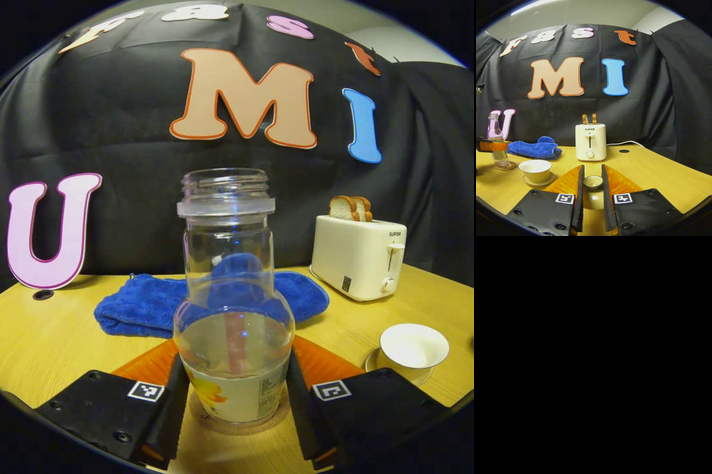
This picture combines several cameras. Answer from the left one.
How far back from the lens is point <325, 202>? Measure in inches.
approx. 20 in
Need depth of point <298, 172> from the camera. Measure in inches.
approx. 18 in
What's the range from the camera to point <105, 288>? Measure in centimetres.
approx. 36 cm
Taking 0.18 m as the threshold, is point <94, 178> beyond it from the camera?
yes
